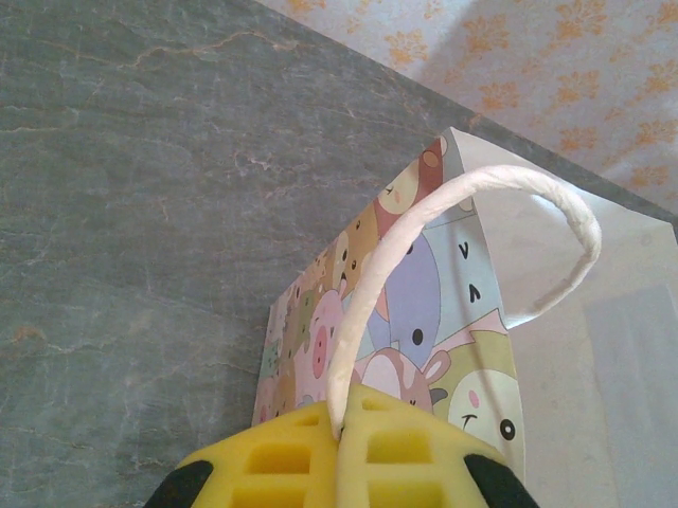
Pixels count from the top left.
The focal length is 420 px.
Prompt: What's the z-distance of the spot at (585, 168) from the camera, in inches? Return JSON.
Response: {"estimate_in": 25.3}

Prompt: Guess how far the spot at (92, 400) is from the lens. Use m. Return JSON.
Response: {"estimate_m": 0.303}

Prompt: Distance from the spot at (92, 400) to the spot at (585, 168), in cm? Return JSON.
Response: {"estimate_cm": 70.4}

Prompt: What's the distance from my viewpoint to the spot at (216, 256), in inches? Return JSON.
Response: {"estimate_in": 14.7}

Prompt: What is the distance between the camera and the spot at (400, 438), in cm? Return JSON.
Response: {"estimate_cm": 7.1}

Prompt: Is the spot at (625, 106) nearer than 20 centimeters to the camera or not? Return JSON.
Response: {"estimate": false}

